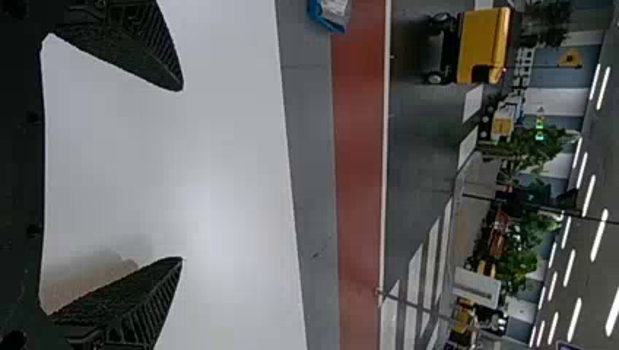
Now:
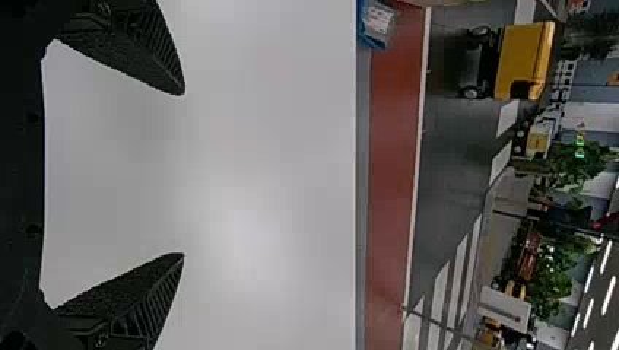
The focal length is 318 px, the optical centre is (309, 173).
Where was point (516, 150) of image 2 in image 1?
[482, 135]
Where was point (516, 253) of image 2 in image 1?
[486, 234]
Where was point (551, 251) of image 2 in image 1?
[517, 230]
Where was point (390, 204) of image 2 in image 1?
[360, 191]
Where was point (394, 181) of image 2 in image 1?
[363, 167]
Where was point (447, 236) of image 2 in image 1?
[419, 221]
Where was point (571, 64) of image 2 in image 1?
[529, 52]
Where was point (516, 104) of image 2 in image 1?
[480, 90]
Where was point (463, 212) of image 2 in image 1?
[434, 197]
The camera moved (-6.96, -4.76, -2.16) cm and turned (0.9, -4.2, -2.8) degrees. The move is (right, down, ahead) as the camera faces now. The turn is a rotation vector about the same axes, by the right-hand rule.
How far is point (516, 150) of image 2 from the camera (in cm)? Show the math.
In image 1: (482, 135)
Lens distortion: small
With the camera's turn undone = (482, 135) rotated by (-0.9, 4.2, 2.8) degrees = (515, 148)
Parallax in y = 148 - 150 = -2 px, too small to triangulate
Depth by eye ≈ 766.4 cm
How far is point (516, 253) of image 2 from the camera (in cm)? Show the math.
In image 1: (486, 234)
Lens distortion: small
With the camera's turn undone = (486, 234) rotated by (-0.9, 4.2, 2.8) degrees = (515, 252)
Parallax in x = 515 - 516 = -1 px, too small to triangulate
Depth by eye ≈ 1001.0 cm
